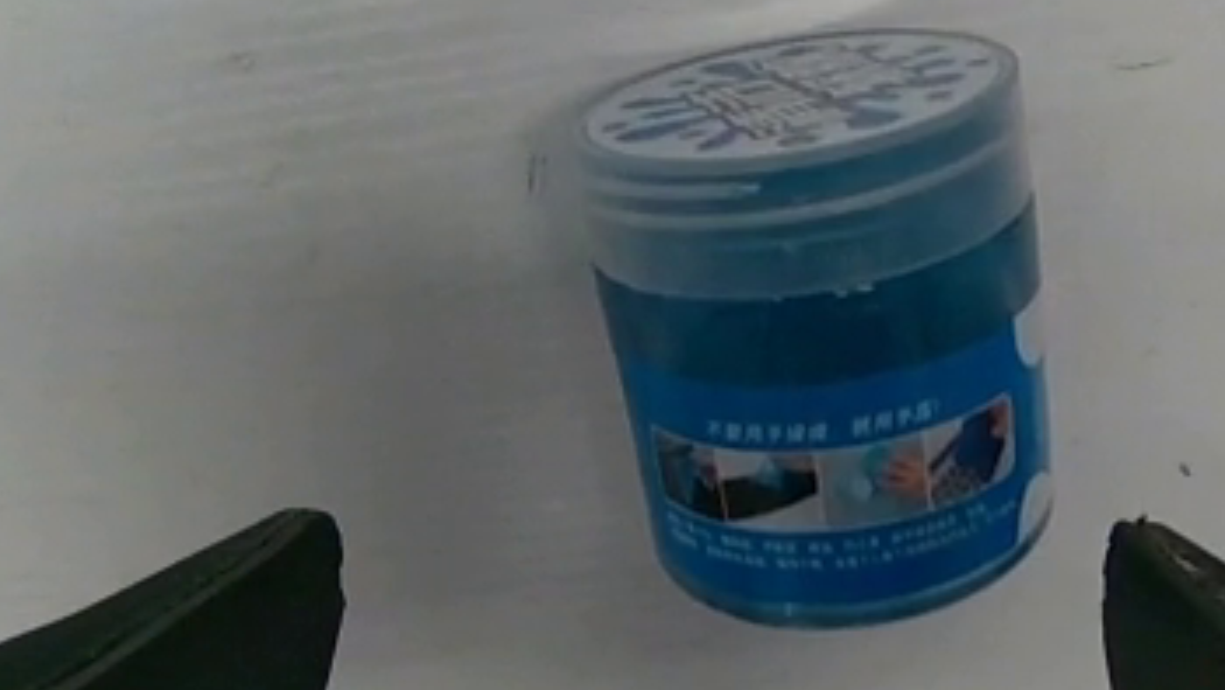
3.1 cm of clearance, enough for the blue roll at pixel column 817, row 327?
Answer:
no
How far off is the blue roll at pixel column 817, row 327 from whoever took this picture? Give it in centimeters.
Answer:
17.5 cm from the camera.
